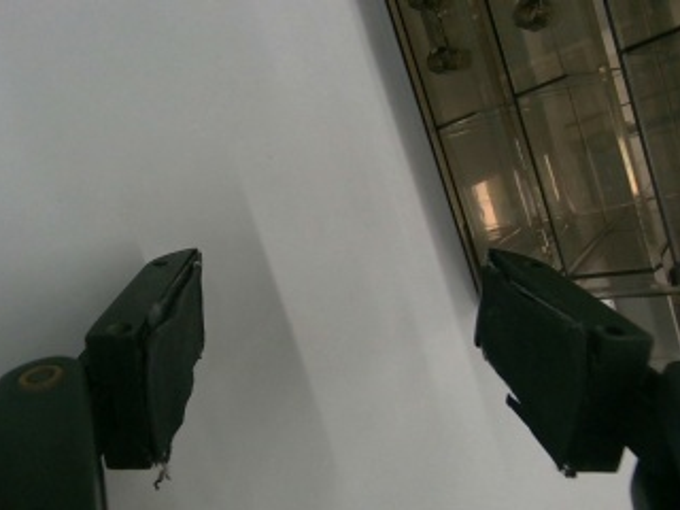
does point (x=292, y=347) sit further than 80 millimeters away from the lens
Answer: yes
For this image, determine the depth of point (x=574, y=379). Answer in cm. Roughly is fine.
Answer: I'd estimate 7 centimeters.
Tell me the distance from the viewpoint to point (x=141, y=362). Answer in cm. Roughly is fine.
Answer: That's 6 centimeters.
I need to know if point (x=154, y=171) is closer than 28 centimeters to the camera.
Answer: yes
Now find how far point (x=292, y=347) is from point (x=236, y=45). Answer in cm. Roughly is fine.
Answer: That's roughly 9 centimeters.
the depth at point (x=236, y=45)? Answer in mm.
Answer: I'd estimate 139 millimeters.
